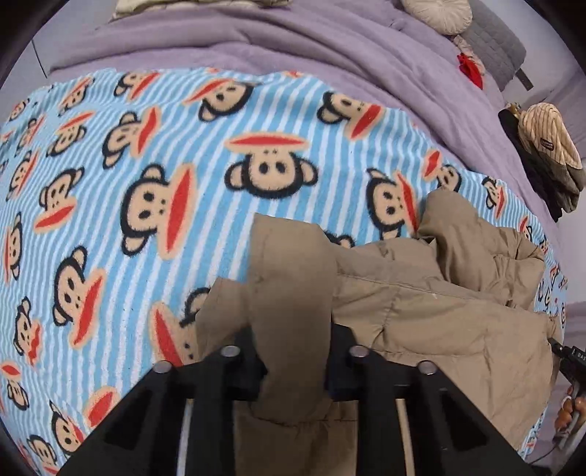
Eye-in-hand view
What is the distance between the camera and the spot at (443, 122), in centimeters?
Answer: I'd say 26.5 centimeters.
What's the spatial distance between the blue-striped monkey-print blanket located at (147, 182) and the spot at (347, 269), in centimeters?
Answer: That's roughly 17.5 centimeters.
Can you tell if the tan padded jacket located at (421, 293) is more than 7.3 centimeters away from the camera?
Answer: yes
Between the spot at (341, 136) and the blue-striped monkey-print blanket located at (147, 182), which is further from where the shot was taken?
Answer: The spot at (341, 136) is the farther one.
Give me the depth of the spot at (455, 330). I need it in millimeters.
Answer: Roughly 122 millimeters.
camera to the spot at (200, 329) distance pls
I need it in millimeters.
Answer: It's roughly 125 millimeters from the lens.
